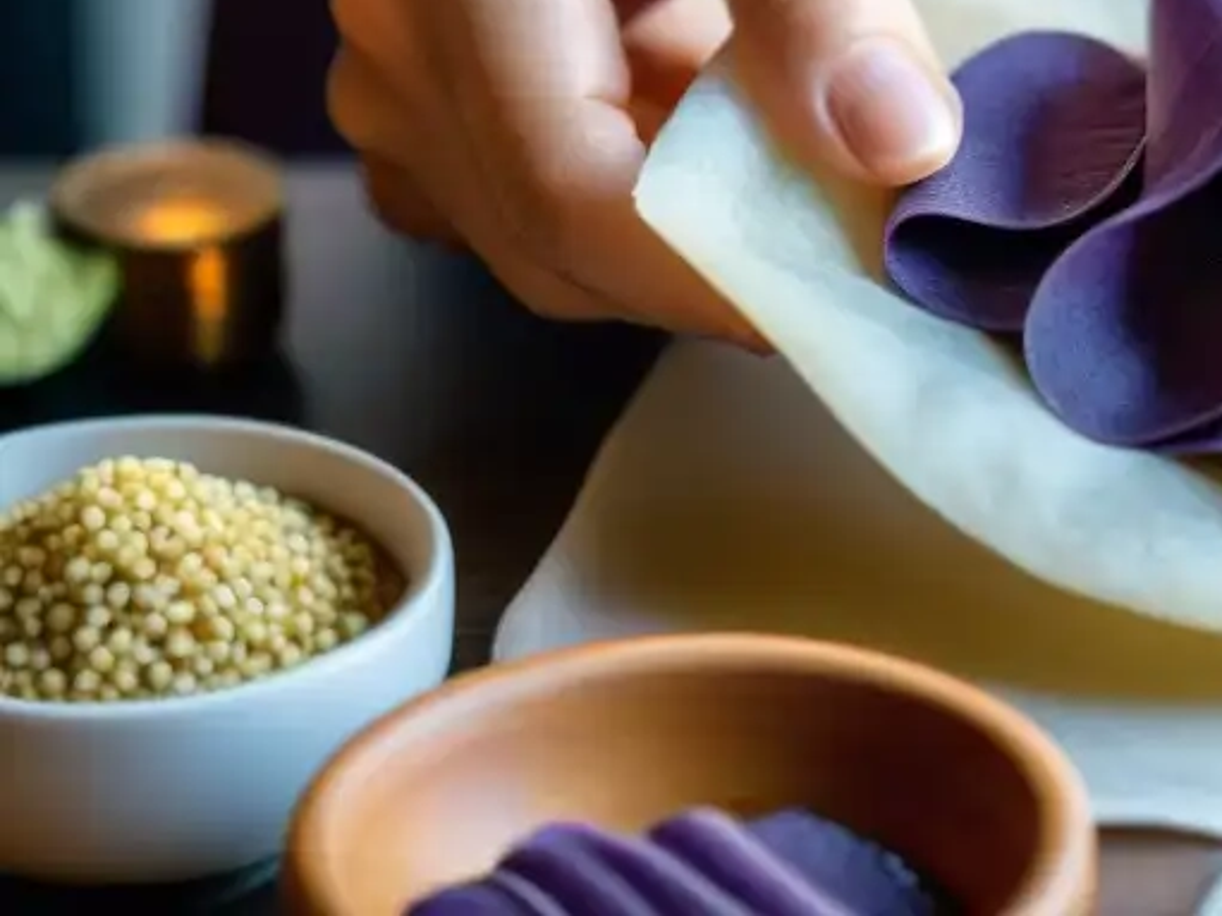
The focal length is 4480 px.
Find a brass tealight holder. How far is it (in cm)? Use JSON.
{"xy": [185, 247], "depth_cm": 86.9}
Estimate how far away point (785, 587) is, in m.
0.78
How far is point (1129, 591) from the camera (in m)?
0.74
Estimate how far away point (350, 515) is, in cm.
73.7
